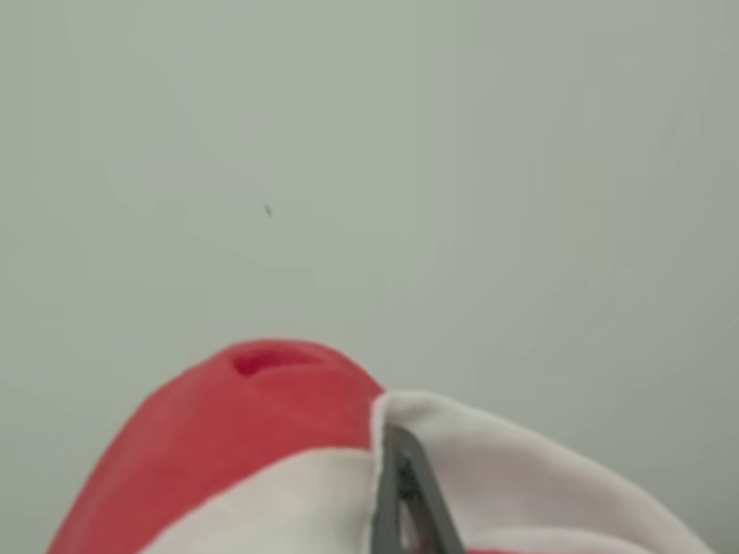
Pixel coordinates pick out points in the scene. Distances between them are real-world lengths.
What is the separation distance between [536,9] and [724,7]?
6.16 inches

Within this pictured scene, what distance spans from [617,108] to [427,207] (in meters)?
0.17

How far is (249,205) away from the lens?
664mm

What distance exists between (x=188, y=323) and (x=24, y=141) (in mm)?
180

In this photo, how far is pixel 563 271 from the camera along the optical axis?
705 mm

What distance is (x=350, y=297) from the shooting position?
68.3 centimetres

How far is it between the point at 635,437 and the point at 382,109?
361 mm

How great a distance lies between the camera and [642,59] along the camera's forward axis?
693 mm

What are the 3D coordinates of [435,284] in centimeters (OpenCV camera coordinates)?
(5.4, 0.7, 69.2)

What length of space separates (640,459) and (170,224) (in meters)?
0.46

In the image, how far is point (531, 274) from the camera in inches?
27.62

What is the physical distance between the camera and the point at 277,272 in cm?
67.3

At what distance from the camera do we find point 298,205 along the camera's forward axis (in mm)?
669

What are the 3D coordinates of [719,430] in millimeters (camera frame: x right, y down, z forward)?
(319, 139, 740)

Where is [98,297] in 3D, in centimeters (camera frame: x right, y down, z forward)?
(-21.4, 1.7, 65.5)

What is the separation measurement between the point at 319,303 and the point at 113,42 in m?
0.25

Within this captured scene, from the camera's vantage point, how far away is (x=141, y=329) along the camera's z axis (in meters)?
0.66

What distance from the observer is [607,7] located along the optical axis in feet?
2.25
